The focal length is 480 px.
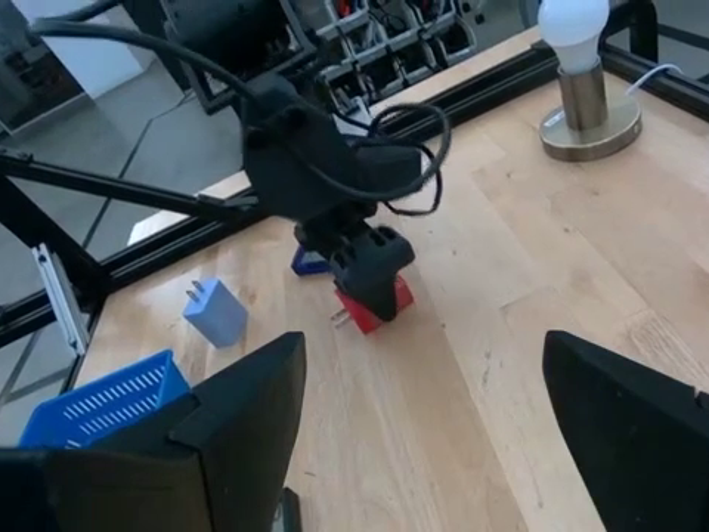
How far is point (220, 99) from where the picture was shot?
31.1 cm

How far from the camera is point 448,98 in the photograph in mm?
637

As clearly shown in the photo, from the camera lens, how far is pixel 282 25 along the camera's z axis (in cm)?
31.1

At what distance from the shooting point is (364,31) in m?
2.048

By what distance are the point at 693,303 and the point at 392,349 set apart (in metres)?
0.224

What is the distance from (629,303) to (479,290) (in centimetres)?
11.7

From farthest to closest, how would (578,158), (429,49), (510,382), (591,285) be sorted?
1. (429,49)
2. (578,158)
3. (591,285)
4. (510,382)

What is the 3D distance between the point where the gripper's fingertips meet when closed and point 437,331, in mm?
295

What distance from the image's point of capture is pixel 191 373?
496 mm

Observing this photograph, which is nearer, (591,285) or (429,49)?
(591,285)

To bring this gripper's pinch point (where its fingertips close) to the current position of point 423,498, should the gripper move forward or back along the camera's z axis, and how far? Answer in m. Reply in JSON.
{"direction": "forward", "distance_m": 0.196}

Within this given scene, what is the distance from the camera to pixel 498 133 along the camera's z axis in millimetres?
563

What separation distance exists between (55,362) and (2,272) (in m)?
1.201

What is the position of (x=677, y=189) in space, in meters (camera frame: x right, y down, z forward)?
(0.274, -0.064, 0.389)

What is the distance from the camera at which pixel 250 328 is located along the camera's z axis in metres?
0.504

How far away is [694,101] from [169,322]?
0.608m

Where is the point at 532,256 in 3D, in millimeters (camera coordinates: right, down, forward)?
(155, -8, 408)

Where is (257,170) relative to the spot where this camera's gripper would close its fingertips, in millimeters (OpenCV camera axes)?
(-70, -72, 161)

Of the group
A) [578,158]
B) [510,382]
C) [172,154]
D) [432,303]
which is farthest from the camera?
[172,154]

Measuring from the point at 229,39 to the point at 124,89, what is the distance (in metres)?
5.860

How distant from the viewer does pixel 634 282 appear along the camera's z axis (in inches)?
13.59

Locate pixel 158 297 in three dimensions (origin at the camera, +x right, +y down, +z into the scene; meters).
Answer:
(-0.255, 0.042, 0.634)

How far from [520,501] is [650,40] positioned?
0.580 m

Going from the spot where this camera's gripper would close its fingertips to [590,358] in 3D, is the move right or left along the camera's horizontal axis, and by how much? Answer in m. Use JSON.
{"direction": "right", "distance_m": 0.027}

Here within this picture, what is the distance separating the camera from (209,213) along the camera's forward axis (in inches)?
25.44

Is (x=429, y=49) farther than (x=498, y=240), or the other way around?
(x=429, y=49)

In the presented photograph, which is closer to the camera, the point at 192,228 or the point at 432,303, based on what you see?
the point at 432,303
